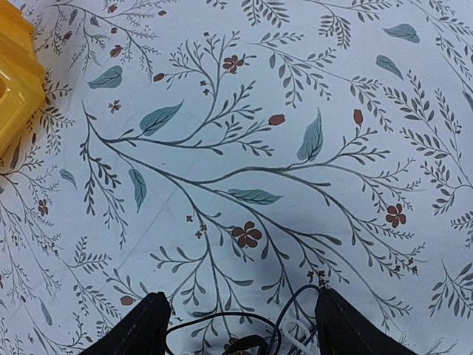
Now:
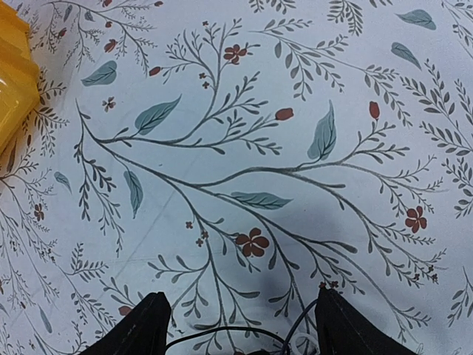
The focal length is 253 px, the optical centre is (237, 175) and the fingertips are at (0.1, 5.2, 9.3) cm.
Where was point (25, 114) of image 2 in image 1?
[31, 113]
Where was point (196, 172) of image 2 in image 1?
[197, 171]
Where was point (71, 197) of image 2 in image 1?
[76, 193]
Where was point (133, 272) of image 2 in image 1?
[135, 263]
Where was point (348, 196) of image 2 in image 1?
[333, 193]
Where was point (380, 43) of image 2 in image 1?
[366, 55]
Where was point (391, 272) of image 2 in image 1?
[373, 263]
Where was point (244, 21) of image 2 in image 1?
[242, 34]
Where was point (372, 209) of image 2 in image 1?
[355, 206]
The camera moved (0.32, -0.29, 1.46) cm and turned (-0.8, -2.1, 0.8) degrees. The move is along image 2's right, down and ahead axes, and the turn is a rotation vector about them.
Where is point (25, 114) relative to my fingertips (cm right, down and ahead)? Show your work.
Same point in image 1: (31, 113)
Lens distortion: too large to triangulate
Estimated depth ≈ 15.2 cm
Right of the camera ≈ -17.5 cm
Down from the camera ≈ -5.0 cm
From the fingertips = (right, down, depth) - fingertips = (-17.5, -5.0, 15.2) - (0.1, 5.2, 9.3) = (-17.6, -10.2, 5.9) cm
Between the fingers? no
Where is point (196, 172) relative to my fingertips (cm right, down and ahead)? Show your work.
Same point in image 1: (197, 171)
Lens distortion: small
Corrected for the turn = (197, 171) rotated by (0.8, 2.1, -0.8) degrees = (206, 168)
Disparity in x = 206 - 196 = 10 px
Pixels from centre = 206 - 237 = -31 px
Depth = (focal length * move right - pixels from centre * move ahead) / disparity = (253 * 0.32 - (-31) * 1.46) / 10 = (80.96 - (-45.26)) / 10 = 126.22 / 10 = 12.6 cm
Right of the camera = (x - centre x) * depth / focal length = (196 - 237) * 12.6 / 253 = -2.0 cm
Down from the camera = (y - centre y) * depth / focal length = (172 - 175) * 12.6 / 253 = -0.1 cm
From the fingertips = (right, down, depth) - fingertips = (-2.0, -0.1, 12.6) - (0.1, 5.2, 9.3) = (-2.1, -5.3, 3.3) cm
Between the fingers? no
